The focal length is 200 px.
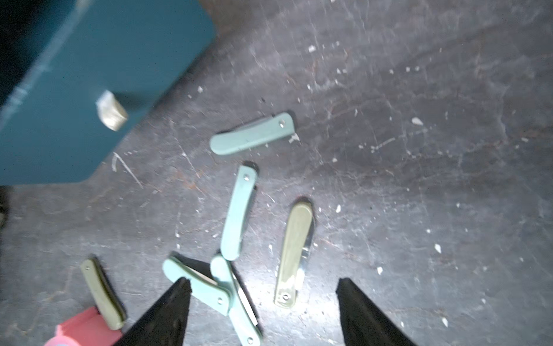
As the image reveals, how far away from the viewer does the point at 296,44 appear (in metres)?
0.22

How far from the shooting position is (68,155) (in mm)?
143

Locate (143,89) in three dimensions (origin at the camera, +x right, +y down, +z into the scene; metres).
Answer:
(-0.100, -0.059, 0.144)

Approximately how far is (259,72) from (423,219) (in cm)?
21.3

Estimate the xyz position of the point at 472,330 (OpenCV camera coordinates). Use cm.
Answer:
(16.0, 12.0, 17.1)

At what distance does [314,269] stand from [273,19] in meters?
0.26

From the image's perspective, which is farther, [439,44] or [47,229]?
[47,229]

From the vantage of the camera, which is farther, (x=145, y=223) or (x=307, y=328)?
(x=145, y=223)

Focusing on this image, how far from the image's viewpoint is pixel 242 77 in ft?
0.75

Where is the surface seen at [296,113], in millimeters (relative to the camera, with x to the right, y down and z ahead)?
(21, -60, 213)

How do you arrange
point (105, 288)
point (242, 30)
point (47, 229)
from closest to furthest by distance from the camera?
point (242, 30) < point (105, 288) < point (47, 229)

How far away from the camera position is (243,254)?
218 mm

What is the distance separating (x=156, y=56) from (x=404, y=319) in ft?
0.92

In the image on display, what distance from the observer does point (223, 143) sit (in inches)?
8.68

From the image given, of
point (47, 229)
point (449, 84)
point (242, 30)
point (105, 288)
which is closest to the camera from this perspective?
point (449, 84)

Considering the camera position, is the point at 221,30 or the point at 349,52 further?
the point at 221,30

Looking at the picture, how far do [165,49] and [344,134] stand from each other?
0.540 ft

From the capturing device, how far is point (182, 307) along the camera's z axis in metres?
0.09

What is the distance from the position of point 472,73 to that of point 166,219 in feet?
1.12

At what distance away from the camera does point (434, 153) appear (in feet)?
0.60

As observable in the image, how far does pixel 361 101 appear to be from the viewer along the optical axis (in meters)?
0.20

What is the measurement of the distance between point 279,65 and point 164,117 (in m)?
0.16

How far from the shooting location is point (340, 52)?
0.675 feet
